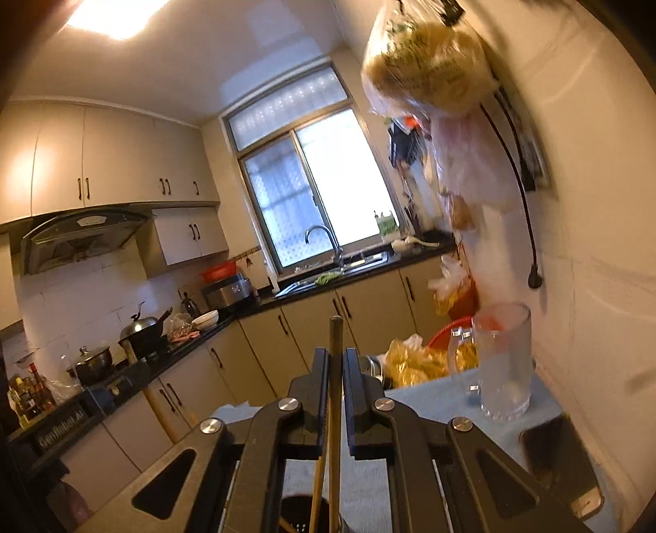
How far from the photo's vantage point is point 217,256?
6.944ft

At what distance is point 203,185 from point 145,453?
198.0cm

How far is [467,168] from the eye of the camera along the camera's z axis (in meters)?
0.427

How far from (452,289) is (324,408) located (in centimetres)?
108.1

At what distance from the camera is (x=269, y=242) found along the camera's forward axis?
6.949ft

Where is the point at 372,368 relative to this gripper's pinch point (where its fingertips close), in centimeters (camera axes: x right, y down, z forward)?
(11.6, 19.8, 58.5)

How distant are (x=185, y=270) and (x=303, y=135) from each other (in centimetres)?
150.7

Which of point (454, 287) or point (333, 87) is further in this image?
point (333, 87)

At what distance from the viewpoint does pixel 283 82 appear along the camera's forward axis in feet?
5.515

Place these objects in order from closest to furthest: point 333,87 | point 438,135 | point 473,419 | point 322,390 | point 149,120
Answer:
1. point 322,390
2. point 473,419
3. point 438,135
4. point 149,120
5. point 333,87

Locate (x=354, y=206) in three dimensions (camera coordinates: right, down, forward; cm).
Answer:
(17.3, -64.9, 189.1)

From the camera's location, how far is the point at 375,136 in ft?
5.376

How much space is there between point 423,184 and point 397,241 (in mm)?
397

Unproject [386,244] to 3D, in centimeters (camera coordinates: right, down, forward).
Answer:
(39.1, -32.2, 178.9)

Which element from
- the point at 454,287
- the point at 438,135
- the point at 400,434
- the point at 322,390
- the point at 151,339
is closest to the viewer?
the point at 400,434

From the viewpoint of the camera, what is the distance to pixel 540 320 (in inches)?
17.36

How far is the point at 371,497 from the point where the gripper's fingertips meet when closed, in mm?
243

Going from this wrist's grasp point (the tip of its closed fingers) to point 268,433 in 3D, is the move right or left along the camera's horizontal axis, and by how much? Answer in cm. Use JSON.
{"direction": "left", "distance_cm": 2.0}

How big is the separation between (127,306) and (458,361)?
6.118 ft

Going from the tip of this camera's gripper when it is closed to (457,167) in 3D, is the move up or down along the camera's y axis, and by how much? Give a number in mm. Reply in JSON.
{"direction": "up", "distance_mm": 290}

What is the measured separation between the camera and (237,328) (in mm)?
1587

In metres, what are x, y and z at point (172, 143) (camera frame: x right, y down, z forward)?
(-1.292, -1.177, 1.479)

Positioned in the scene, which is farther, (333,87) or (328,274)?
(333,87)

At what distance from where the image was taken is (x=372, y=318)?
139.2 cm

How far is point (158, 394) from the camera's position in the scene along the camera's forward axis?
2.892ft

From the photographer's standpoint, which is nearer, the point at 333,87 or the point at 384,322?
the point at 384,322

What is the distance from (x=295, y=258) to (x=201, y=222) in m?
0.867
